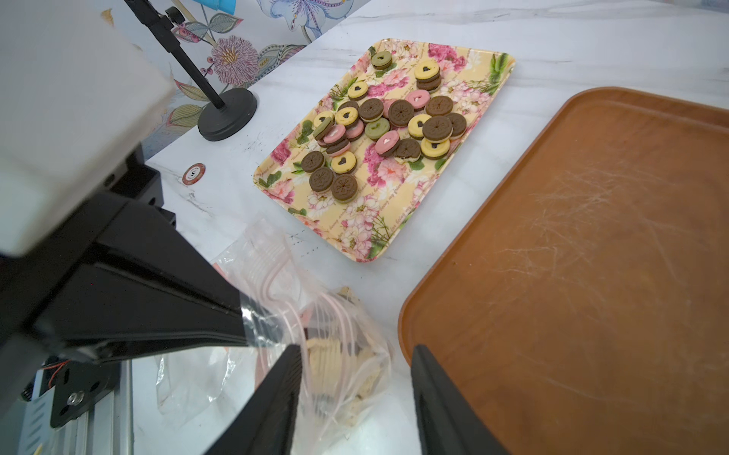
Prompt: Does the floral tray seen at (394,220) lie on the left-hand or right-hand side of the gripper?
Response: Right

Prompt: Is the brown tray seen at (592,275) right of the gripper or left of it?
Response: Right

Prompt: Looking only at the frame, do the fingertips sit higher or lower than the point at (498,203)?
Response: Lower

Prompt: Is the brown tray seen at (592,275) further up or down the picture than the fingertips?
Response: Up

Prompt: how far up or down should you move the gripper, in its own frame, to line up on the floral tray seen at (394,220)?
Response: Down 28 mm

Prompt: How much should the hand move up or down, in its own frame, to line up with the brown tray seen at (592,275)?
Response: Down 29 mm

